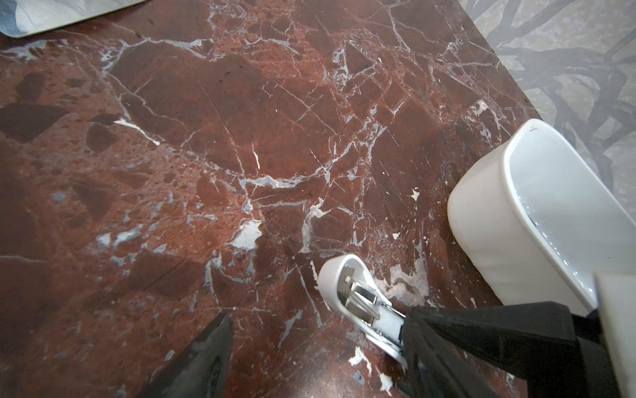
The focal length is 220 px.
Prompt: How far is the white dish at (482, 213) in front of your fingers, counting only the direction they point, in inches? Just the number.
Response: 3.4

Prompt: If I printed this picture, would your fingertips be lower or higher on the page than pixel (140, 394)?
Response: higher

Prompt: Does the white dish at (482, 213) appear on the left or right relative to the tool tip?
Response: right

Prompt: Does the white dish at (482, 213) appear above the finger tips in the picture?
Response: yes

